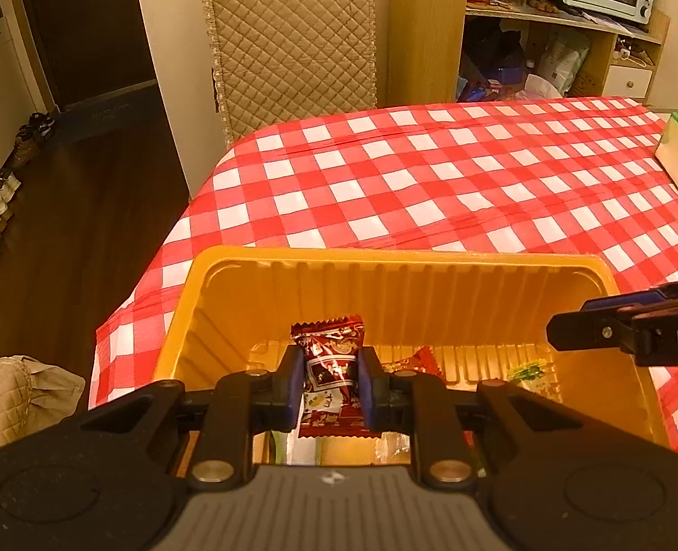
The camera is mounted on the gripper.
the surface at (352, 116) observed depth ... 0.460 meters
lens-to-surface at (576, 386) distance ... 0.226 meters
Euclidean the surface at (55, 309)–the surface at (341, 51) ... 1.261 meters
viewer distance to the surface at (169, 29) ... 0.914 meters
